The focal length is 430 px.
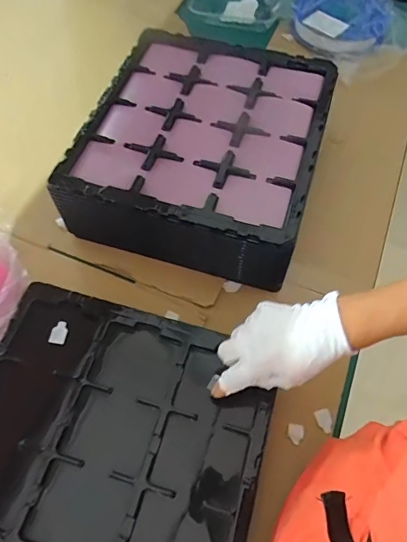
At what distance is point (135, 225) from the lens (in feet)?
1.914

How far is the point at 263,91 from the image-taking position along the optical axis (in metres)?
0.650

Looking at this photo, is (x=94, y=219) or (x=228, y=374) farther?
(x=94, y=219)

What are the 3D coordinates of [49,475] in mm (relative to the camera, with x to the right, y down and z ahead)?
(-164, 217, 454)

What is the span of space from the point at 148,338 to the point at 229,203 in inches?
8.06

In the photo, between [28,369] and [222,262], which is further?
[222,262]

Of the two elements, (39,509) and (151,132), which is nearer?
(39,509)

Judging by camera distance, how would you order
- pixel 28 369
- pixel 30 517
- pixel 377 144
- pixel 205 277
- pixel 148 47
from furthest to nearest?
pixel 377 144, pixel 148 47, pixel 205 277, pixel 28 369, pixel 30 517

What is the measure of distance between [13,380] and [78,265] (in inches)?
7.76

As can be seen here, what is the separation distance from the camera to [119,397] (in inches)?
19.66

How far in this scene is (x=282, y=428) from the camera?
0.532 m

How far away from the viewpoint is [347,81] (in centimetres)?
83.9

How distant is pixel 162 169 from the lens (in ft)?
1.931

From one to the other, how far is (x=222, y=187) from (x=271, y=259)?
0.119 m

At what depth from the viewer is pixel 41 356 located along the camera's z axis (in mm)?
519

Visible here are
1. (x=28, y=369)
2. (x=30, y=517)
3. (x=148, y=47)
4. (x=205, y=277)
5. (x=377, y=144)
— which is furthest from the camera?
(x=377, y=144)

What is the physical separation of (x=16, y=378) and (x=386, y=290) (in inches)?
16.56

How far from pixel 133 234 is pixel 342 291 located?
0.321 meters

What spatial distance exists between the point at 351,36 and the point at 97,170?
23.69 inches

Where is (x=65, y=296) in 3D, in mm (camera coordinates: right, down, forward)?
(-175, 33, 542)

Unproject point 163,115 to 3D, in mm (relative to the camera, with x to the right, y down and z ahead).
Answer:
(-59, -233, 640)

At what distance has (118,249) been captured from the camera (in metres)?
0.650

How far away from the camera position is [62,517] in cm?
44.0
